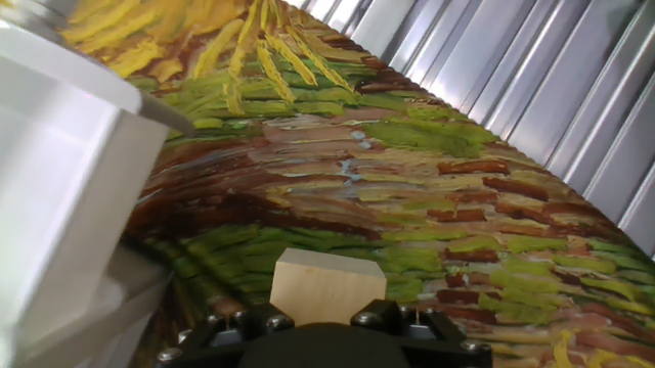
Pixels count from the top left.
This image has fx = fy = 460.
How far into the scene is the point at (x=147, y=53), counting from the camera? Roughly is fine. That's 15 in.
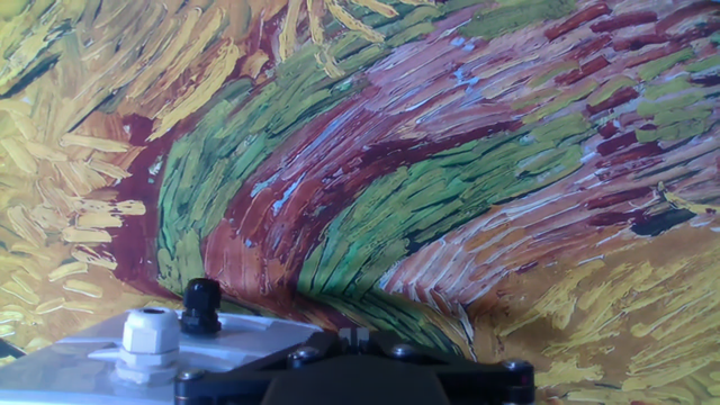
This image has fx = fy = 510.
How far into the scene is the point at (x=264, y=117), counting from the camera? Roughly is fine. That's 17 in.
